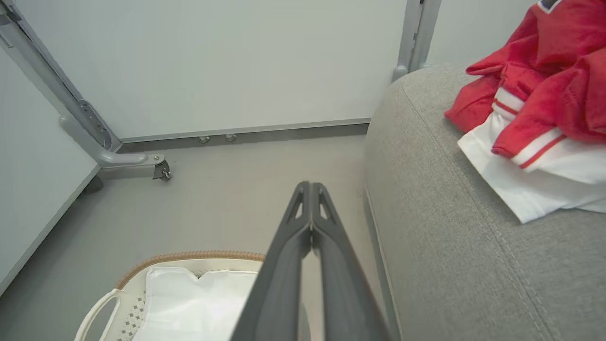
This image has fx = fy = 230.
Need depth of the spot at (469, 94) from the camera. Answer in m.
About 0.236 m.
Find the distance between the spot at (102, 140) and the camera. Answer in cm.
About 75.8 cm.
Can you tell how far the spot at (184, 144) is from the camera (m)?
About 0.879 m.
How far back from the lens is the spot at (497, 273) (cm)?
About 17.2 cm.
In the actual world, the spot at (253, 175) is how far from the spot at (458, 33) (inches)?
About 26.3 in.
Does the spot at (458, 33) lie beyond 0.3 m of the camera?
Yep.
